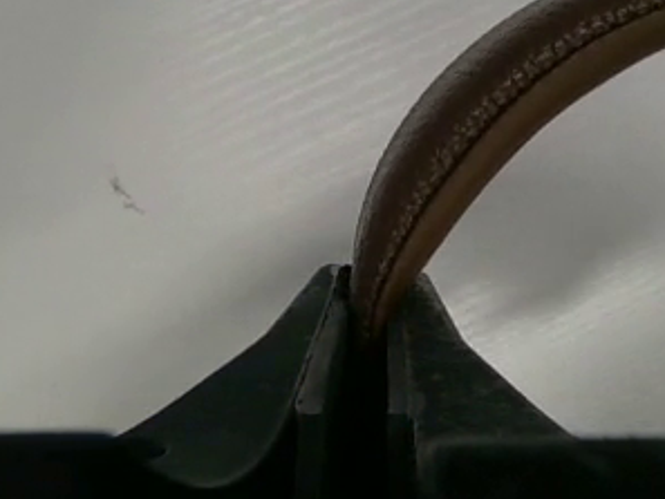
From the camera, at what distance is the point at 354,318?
12.3cm

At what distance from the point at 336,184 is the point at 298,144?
1.7 centimetres

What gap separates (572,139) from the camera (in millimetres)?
281

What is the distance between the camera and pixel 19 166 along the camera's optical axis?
0.827 ft

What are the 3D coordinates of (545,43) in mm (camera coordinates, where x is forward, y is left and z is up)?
(118, -30, 29)

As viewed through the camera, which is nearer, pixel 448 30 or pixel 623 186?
pixel 448 30

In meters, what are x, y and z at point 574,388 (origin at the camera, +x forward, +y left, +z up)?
(0.300, -0.084, -0.048)

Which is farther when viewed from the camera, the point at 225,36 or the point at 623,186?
the point at 623,186

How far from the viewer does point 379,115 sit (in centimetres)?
26.8

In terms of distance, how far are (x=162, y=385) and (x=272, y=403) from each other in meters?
0.191

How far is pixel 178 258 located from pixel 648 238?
0.156m

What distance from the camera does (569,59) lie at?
0.117 m

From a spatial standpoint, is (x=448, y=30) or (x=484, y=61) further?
(x=448, y=30)

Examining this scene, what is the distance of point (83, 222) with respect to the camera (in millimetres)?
258

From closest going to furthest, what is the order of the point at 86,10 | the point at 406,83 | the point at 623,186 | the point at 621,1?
the point at 621,1
the point at 86,10
the point at 406,83
the point at 623,186

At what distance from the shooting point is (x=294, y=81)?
0.261 m

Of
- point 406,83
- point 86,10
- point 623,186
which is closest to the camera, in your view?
point 86,10

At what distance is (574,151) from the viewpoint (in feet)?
0.924

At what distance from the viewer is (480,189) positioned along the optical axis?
121 millimetres

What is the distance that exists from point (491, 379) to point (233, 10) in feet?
0.608

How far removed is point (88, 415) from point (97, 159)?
0.076 metres

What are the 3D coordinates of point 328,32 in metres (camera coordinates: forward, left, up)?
(0.260, 0.001, 0.065)

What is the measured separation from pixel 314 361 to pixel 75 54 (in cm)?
17.6
